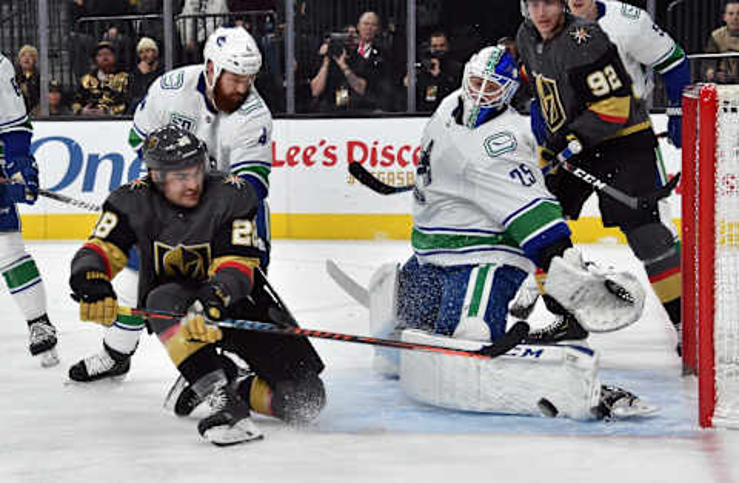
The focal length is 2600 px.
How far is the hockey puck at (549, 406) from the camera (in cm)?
552.0
